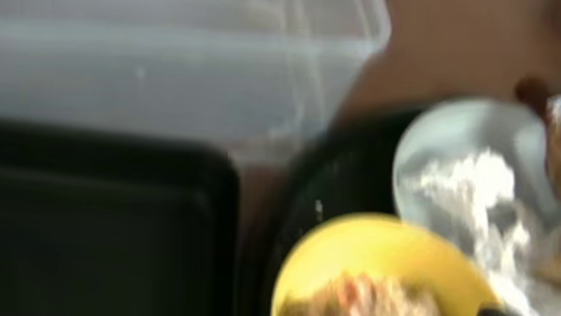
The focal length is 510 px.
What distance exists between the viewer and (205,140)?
0.34 m

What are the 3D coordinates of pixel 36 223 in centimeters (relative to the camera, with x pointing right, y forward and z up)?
(-14.1, 27.8, -3.8)

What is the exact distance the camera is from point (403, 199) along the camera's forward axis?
347 mm

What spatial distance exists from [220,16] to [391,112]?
15.8cm

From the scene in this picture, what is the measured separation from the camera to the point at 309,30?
41.2cm

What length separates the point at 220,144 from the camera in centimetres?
34.1

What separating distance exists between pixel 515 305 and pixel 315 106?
0.17m

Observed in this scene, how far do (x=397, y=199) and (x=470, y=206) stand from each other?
60 mm

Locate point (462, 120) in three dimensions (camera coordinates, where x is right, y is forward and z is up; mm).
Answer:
(133, 387, 28)

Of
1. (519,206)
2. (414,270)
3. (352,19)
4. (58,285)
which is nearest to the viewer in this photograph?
(58,285)

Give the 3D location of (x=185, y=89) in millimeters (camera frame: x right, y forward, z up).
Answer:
(-56, 292, 40)

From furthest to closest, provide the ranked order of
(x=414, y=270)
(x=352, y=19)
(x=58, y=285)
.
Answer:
1. (x=352, y=19)
2. (x=414, y=270)
3. (x=58, y=285)

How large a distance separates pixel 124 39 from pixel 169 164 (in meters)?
0.08

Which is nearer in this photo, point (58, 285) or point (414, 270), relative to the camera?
point (58, 285)

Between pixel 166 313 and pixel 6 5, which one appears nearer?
pixel 166 313

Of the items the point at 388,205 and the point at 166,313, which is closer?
the point at 166,313

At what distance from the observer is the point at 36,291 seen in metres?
0.26

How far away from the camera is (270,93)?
0.31 metres

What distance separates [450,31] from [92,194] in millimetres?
355

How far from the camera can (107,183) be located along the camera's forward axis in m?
0.30

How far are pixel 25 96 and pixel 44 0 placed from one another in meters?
0.14

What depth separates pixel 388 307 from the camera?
0.906 ft

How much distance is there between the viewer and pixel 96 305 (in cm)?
26.0
